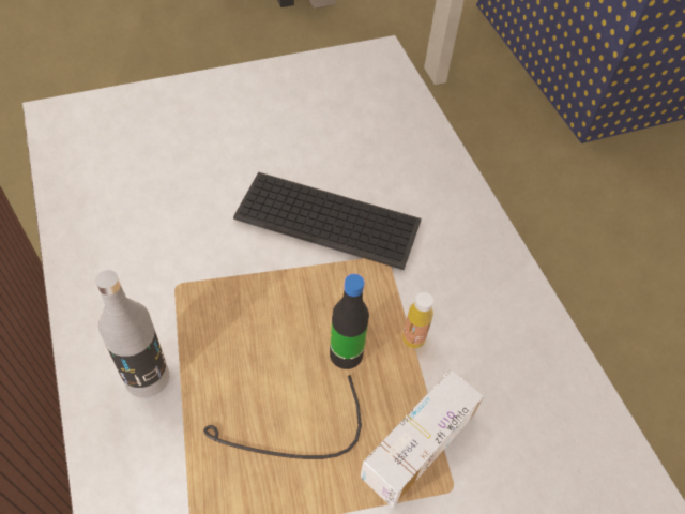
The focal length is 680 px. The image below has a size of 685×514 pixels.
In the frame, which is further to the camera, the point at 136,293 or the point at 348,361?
the point at 136,293

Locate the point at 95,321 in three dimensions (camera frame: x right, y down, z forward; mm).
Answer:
(-444, 116, 1229)

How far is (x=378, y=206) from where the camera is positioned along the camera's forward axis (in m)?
1.404

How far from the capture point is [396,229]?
1365 mm

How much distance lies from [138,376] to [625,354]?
1.460 m

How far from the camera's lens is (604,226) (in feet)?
7.436

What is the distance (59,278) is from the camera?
4.196 feet

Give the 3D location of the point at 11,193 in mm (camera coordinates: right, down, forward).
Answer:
(-1078, -207, 2226)

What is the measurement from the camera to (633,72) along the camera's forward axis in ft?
7.410

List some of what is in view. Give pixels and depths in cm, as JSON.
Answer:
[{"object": "bottle", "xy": [419, 320], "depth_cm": 115.5}, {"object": "keyboard", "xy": [329, 220], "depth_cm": 137.1}, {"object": "box", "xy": [420, 437], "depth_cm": 105.5}]

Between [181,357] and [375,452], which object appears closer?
[375,452]

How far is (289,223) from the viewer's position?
4.467 ft

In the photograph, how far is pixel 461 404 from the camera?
1.091 metres

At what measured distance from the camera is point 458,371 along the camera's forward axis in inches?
47.53

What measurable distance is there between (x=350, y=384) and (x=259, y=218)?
1.295 ft

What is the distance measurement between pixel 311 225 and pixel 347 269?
4.63 inches

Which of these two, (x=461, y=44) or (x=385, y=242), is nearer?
(x=385, y=242)

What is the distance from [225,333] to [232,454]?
0.734 feet
